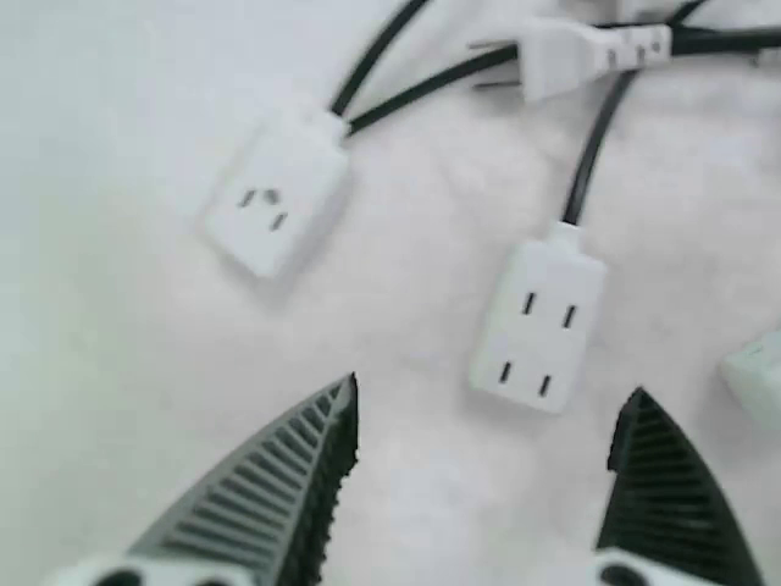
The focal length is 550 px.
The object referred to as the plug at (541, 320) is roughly 5.3 centimeters long.
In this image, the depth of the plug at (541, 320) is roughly 15.5 centimeters.
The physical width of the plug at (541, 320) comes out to 2.8 centimeters.
